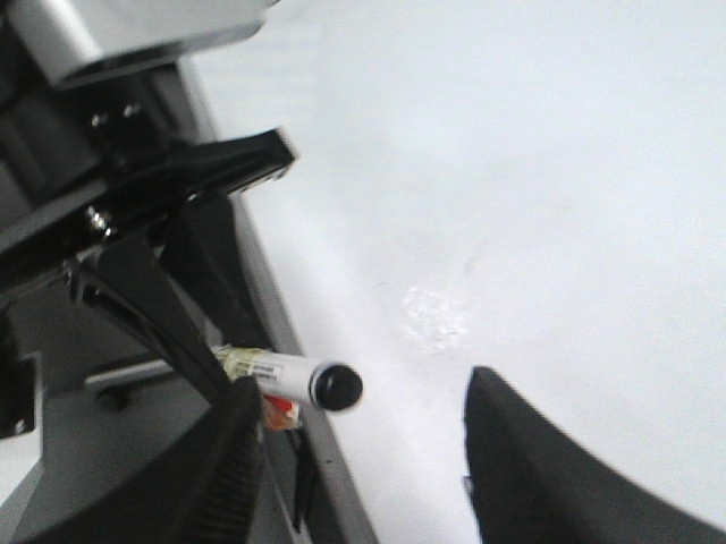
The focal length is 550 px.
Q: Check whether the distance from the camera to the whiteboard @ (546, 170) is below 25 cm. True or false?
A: False.
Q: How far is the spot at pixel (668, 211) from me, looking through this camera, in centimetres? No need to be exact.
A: About 33 cm.
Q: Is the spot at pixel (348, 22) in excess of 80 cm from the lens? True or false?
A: False.
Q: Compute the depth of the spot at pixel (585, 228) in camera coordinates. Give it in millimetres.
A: About 357 mm.
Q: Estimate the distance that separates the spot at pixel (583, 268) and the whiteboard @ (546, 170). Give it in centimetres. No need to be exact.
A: About 8 cm.
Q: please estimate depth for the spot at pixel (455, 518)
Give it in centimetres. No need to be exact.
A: About 33 cm.
